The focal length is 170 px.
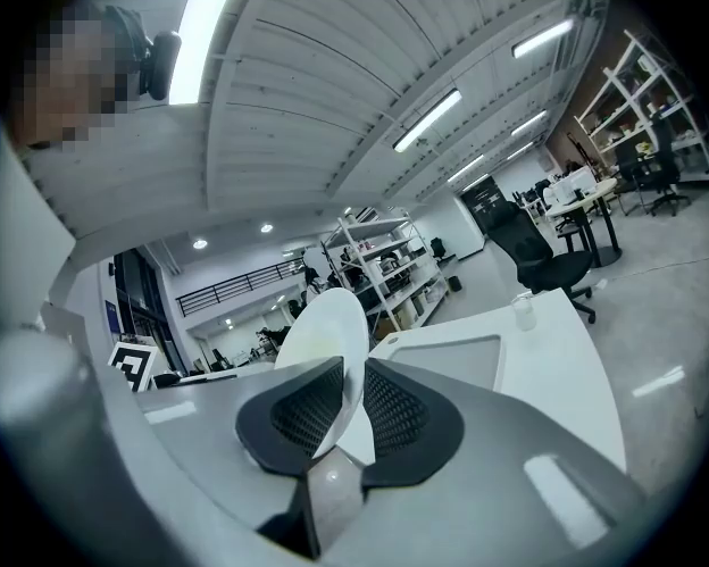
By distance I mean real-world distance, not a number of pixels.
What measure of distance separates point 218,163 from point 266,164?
1.819 feet

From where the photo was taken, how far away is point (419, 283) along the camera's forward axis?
108.09 inches

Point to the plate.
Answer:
[317,328]

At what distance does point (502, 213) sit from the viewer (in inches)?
45.94

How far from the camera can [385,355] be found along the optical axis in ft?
2.190

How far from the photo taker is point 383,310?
2141mm

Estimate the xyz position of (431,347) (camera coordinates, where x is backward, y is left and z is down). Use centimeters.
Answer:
(-50.3, -24.4, 20.5)

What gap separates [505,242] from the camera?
1.153 meters

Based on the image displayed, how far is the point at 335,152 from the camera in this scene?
198.8cm

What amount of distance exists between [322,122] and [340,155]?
0.675m

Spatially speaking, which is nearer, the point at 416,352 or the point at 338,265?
the point at 416,352

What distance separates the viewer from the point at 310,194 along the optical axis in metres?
2.549

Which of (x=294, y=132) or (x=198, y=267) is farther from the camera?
(x=198, y=267)

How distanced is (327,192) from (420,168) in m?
2.145

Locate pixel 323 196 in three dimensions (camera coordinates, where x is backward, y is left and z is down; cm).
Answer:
(-271.2, 54.0, -149.8)

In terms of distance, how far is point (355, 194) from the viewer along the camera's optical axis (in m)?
3.229

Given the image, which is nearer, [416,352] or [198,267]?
[416,352]

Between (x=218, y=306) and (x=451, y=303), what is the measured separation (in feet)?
24.781
